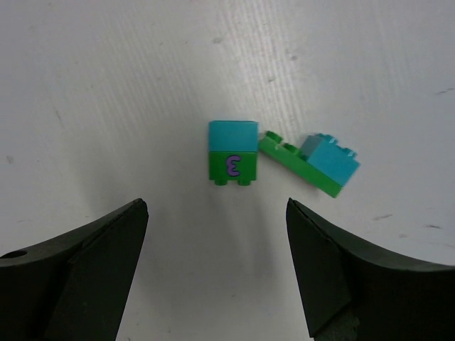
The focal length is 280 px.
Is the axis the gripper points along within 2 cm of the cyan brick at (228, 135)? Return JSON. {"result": true}
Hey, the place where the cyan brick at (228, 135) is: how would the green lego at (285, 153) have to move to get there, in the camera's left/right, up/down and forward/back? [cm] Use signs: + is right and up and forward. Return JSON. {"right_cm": -3.7, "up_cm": 1.1, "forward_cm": -0.5}
